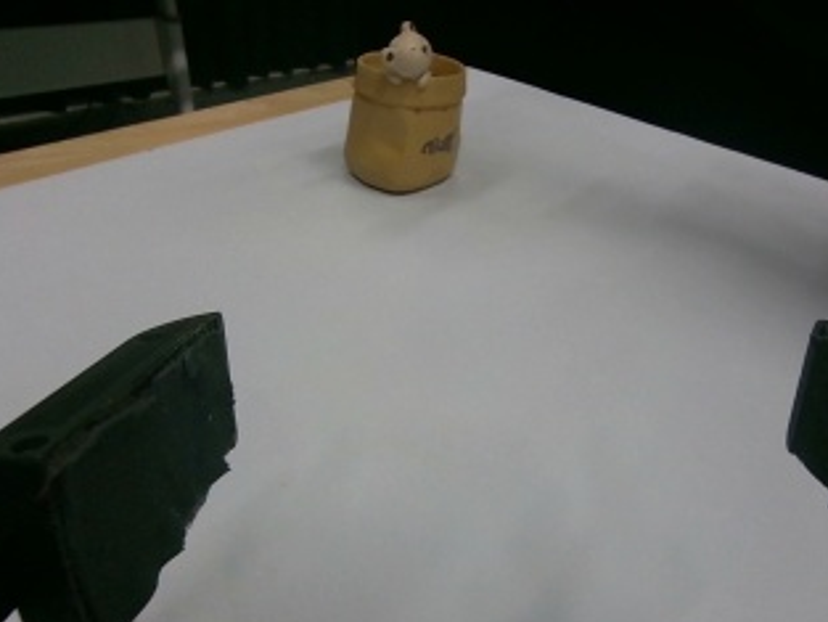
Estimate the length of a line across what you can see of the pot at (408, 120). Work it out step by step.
Real size ~ 7.4 cm
Opposite edges: (353, 101), (461, 115)
Apparent size = sqrt((461 - 353)**2 + (115 - 101)**2) = 109 px
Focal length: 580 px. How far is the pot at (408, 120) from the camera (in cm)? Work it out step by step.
Depth = focal length * real size / apparent size = 580 * 7.4 / 109 = 39.4 cm
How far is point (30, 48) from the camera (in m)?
1.41
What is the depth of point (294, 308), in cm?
29.0
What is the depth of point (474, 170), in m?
0.45
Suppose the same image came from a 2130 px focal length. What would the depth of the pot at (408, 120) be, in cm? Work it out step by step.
Depth = focal length * real size / apparent size = 2130 * 7.4 / 109 = 144.6 cm
